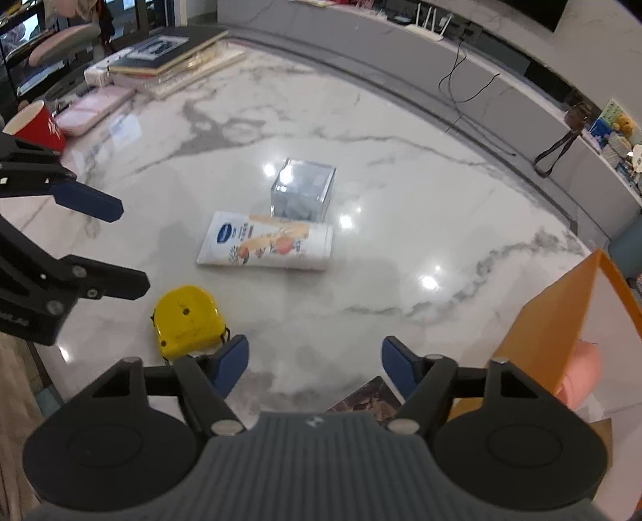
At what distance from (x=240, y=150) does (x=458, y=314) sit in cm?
29.2

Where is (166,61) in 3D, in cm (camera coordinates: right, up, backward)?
(-24.5, 34.1, -35.7)

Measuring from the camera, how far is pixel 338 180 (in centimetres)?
31.6

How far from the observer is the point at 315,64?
1.35 meters

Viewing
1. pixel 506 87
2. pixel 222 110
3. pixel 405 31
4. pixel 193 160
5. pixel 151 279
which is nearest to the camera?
pixel 151 279

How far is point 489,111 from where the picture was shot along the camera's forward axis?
3.820 ft

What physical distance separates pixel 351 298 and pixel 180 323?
0.14m

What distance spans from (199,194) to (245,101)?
0.641 feet

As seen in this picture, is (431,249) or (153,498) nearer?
(153,498)

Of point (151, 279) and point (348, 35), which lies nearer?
point (151, 279)

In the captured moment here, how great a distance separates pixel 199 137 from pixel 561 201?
1.55m

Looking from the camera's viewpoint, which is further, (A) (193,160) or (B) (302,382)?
(A) (193,160)

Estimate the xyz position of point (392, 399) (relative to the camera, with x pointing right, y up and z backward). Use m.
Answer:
(0.052, -0.089, -0.188)

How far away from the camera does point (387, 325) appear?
24.2 centimetres

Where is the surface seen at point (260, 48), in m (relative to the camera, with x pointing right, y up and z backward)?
(-0.336, 1.337, -1.430)

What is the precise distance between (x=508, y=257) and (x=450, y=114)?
130.6 cm

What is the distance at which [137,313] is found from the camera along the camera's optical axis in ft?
0.71

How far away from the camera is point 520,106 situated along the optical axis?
1036 mm

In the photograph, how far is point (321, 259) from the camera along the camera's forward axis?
0.24 m

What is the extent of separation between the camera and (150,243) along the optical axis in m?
0.25

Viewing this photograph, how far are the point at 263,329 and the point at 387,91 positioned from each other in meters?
1.45

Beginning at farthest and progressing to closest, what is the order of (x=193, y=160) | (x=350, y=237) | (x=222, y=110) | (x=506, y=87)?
(x=506, y=87) > (x=222, y=110) > (x=193, y=160) > (x=350, y=237)

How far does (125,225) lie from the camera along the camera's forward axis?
257 mm
